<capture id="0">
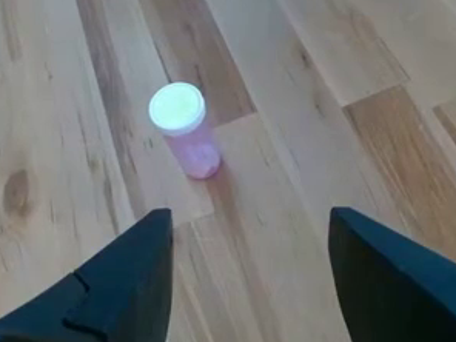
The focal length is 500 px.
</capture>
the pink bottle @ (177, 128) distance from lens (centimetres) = 23.0
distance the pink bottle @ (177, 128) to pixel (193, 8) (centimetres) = 14.6
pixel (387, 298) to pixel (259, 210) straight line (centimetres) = 19.0
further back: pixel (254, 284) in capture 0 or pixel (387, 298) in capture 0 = pixel (254, 284) in capture 0
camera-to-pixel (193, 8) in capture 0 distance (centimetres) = 34.2
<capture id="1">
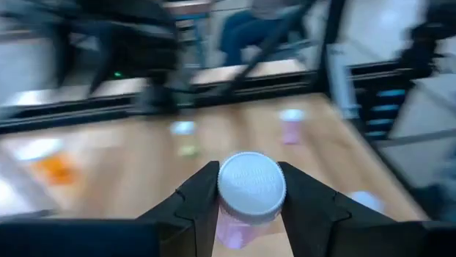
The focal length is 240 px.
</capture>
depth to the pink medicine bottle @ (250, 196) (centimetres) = 8.8
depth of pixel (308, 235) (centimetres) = 7.5
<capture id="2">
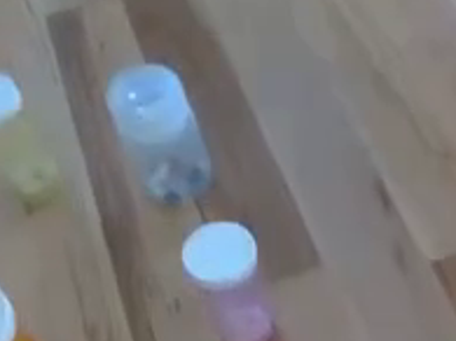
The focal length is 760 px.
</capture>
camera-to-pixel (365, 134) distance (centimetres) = 39.0
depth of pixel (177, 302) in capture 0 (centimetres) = 25.5
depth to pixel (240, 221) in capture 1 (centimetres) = 8.8
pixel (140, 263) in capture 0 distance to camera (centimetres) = 7.8
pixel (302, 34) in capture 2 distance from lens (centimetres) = 44.9
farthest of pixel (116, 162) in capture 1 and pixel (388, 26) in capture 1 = pixel (388, 26) in capture 1
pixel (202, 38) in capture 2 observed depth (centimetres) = 46.0
